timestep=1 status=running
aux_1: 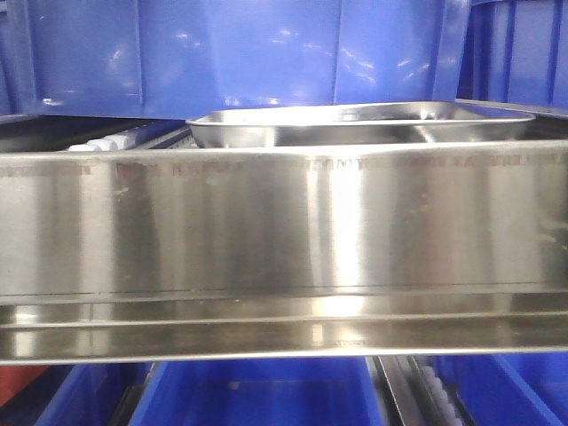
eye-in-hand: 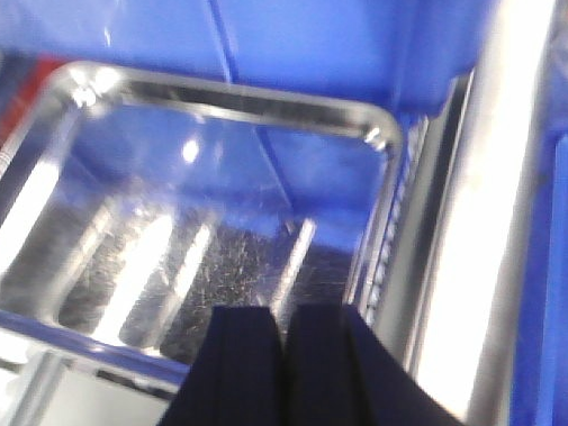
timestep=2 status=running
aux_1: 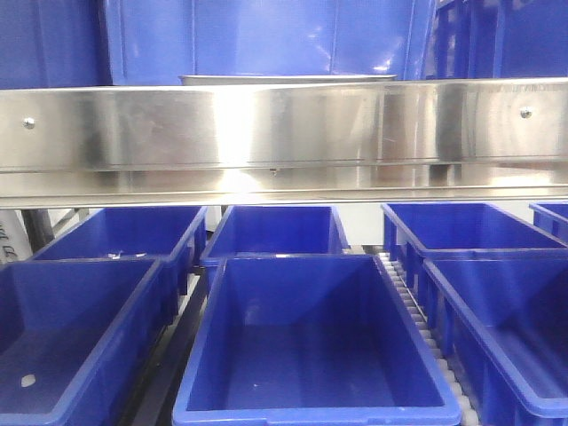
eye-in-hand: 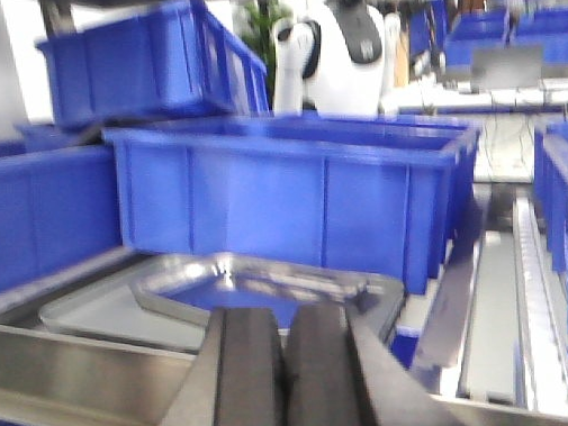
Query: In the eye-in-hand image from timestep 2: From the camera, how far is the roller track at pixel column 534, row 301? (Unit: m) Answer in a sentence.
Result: The camera is separated from the roller track at pixel column 534, row 301 by 0.588 m.
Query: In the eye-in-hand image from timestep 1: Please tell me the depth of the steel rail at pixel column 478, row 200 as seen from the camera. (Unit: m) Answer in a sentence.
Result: In camera coordinates, the steel rail at pixel column 478, row 200 has a depth of 0.276 m.
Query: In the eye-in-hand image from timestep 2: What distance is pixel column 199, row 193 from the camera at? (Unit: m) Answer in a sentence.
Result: Pixel column 199, row 193 sits 0.749 m from the camera.
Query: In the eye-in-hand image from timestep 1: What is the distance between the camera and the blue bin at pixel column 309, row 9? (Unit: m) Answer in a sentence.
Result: Relative to the camera, the blue bin at pixel column 309, row 9 sits at a depth of 0.269 m.
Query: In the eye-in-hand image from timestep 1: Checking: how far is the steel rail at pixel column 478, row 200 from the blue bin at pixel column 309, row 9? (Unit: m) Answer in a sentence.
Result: The steel rail at pixel column 478, row 200 and the blue bin at pixel column 309, row 9 are 0.125 m apart.
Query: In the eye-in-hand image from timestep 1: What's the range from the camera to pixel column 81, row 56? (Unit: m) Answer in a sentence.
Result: From the lens, pixel column 81, row 56 is about 0.365 m away.
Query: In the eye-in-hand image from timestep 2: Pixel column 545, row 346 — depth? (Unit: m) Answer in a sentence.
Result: From the lens, pixel column 545, row 346 is about 0.473 m away.
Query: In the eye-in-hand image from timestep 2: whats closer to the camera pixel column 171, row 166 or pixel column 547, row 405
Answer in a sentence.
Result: For pixel column 171, row 166 versus pixel column 547, row 405, closer to the camera is pixel column 547, row 405.
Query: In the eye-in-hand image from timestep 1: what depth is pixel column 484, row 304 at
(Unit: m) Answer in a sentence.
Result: The camera depth at pixel column 484, row 304 is 0.255 m.
